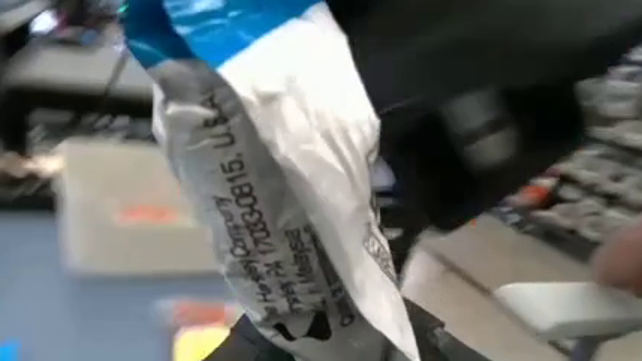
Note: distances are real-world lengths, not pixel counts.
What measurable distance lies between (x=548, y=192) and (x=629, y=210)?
49.5 centimetres

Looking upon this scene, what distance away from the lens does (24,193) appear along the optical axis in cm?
46.7

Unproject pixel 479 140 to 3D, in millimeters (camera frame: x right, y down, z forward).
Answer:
(46, -12, 149)

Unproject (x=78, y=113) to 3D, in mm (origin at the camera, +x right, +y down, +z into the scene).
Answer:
(-418, -117, 809)

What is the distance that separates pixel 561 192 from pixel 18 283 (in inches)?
129.30

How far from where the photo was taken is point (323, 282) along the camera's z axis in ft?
0.208

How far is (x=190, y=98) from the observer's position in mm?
56

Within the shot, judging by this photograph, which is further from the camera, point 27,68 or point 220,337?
point 27,68

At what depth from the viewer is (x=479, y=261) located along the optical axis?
8.852 feet

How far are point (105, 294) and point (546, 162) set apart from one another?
34.0cm

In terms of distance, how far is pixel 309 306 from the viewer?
0.210 ft

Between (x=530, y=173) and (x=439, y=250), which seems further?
(x=439, y=250)

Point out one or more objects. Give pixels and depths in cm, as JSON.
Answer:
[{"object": "slim blue-and-white candy bar", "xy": [273, 210], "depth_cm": 6.0}]

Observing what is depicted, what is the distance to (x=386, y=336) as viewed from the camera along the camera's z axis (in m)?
0.062

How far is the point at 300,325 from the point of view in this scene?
6.5 cm

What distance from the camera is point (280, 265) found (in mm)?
62

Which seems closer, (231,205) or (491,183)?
(231,205)

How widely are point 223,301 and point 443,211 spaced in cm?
28.9
